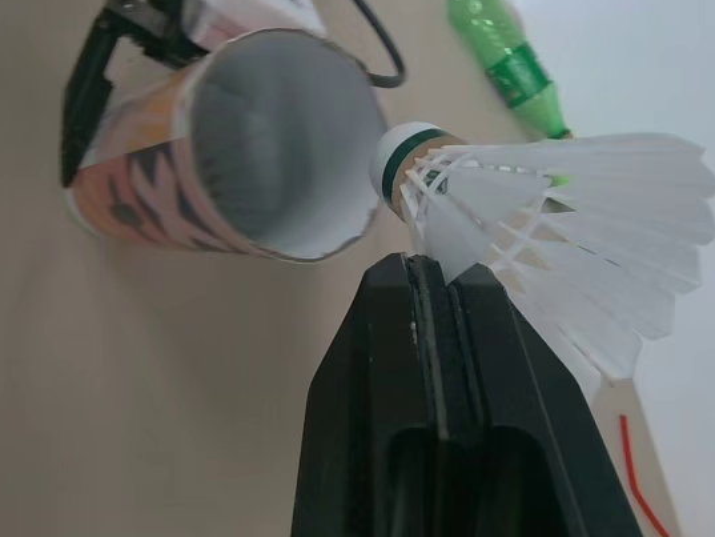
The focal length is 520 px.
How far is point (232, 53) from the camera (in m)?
0.150
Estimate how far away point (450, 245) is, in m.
0.097
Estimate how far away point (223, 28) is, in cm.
19.0
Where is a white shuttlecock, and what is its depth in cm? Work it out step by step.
Location: (587, 227)
Edges: (407, 124), (697, 286)
Size in pixels = √((697 - 407)² + (286 - 124)²) = 332 px
Physical size ≈ 7.4 cm
Depth = focal length · physical size / size in pixels = 520 · 7.4 / 332 = 11.6 cm
